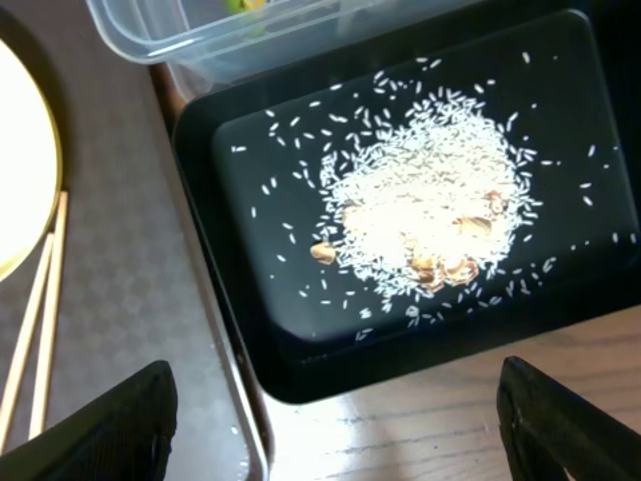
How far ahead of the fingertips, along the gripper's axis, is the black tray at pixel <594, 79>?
Around 21.6cm to go.
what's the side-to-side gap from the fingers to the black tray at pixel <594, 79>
Looks like 16.6cm right.
